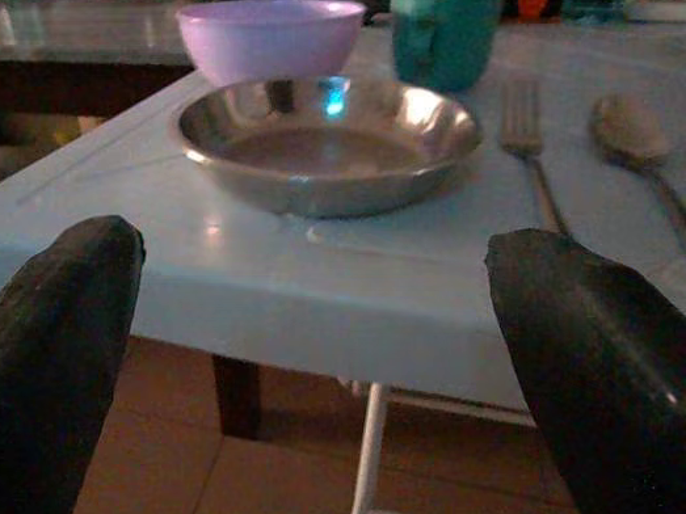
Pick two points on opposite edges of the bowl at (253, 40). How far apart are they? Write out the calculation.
Actual size ≈ 12.5 cm
Edge pixels: (186, 46), (359, 31)
Size in the image = √((359 − 186)² + (46 − 31)²) = 174 px
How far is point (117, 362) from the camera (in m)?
0.087
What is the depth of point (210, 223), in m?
0.239
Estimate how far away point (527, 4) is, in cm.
68.8
